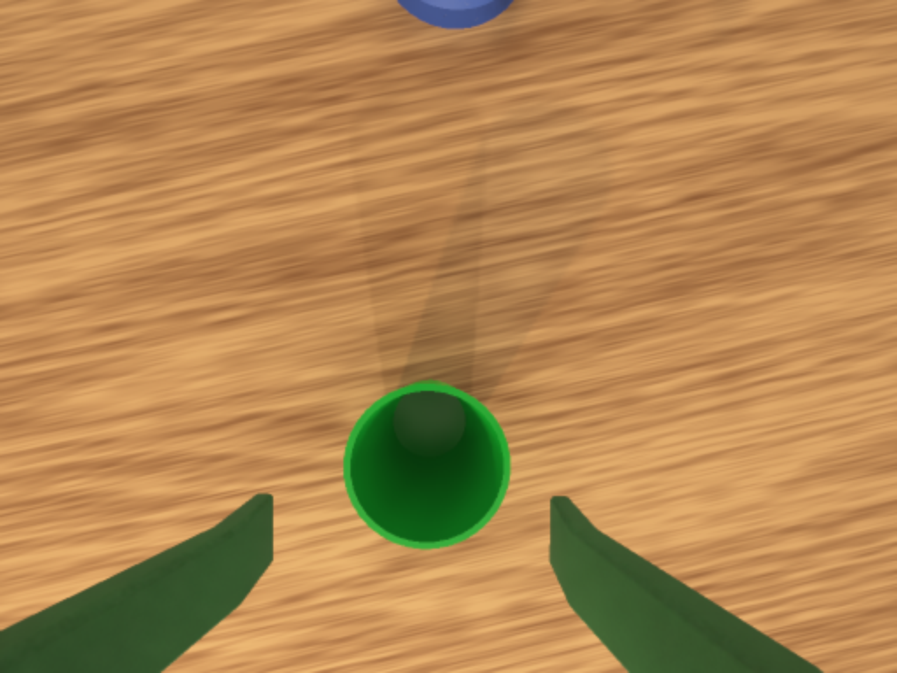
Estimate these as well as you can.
<question>Operator check: the spot at (882, 104) left or right of TCP?</question>
<answer>right</answer>
<question>Compute the x-y correction (gripper frame, no approach) needed to point the gripper at the spot at (275, 83). In meters, please. Digits only. Count right and down as positive.</question>
<answer>(-0.089, -0.209)</answer>
<question>Would you say the cup is less than 0.06m from the gripper's fingertips?</question>
<answer>no</answer>
<question>Are my fingertips within 0.093m of the spot at (498, 130)?</question>
<answer>no</answer>
